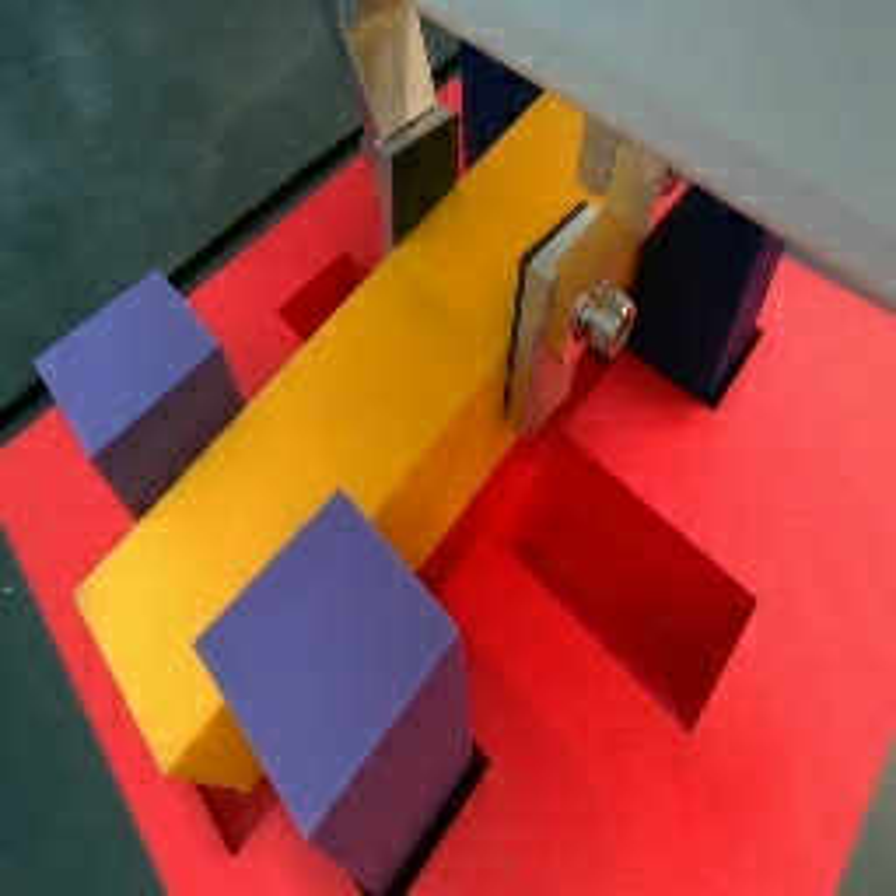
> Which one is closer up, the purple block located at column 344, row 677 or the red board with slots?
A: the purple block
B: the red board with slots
A: the purple block
